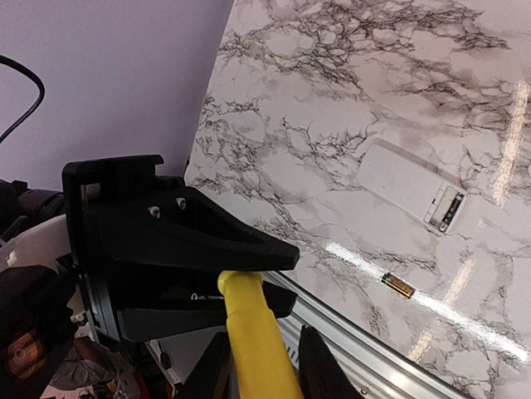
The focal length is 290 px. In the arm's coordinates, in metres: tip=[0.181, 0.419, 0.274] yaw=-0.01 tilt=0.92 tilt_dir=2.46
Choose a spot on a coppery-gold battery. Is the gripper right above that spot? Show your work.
Coppery-gold battery: at (390, 280)
Where the gripper would land: (265, 340)
Offset right in the picture ≈ -0.046 m (as if seen from straight overhead; perspective puts the point's pixel right of the landing spot)
Offset up in the picture ≈ -0.034 m (as if seen from straight overhead; perspective puts the point's pixel above the landing spot)
Picture right, in the arm's axes = (cos(yaw), sin(yaw)) = (cos(-0.01), sin(-0.01)) = (1.000, -0.010)
Picture up, in the arm's axes = (-sin(yaw), cos(yaw)) = (0.010, 1.000)
Move = offset right * picture right + offset up * picture up = -0.046 * (1.000, -0.010) + (-0.034) * (0.010, 1.000) = (-0.046, -0.034) m
Goal = tip + move = (0.181, 0.419) + (-0.046, -0.034) = (0.135, 0.385) m
Length of the move = sqrt((-0.046)^2 + (-0.034)^2) = 0.057 m
Lined up (within 0.02 m)? 0.057 >= 0.02, so no
